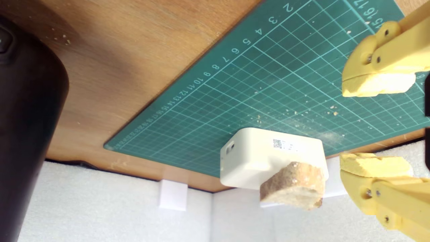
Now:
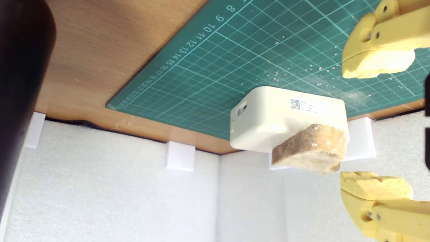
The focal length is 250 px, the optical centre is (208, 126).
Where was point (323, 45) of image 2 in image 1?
[294, 94]
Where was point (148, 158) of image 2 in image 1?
[141, 198]
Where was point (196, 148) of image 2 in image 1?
[188, 186]
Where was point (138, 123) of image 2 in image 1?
[133, 163]
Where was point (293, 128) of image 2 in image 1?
[276, 165]
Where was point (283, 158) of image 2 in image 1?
[270, 195]
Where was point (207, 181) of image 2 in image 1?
[200, 221]
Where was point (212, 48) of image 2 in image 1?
[201, 96]
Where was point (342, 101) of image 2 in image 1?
[320, 140]
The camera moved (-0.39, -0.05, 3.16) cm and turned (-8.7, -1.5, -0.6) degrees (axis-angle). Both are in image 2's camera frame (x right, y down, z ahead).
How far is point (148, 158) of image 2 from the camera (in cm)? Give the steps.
Same point in image 1: (141, 198)
Lens distortion: small
Without the rotation = (141, 198) rotated by (8.7, 1.5, 0.6) degrees = (149, 157)
Parallax in x = 149 - 148 = 1 px, too small to triangulate
Estimated depth: about 57.1 cm
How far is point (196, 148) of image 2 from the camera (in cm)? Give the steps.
Same point in image 1: (188, 186)
Lens distortion: small
Without the rotation = (188, 186) rotated by (8.7, 1.5, 0.6) degrees = (195, 147)
Parallax in x = 195 - 196 = -1 px, too small to triangulate
Estimated depth: about 65.0 cm
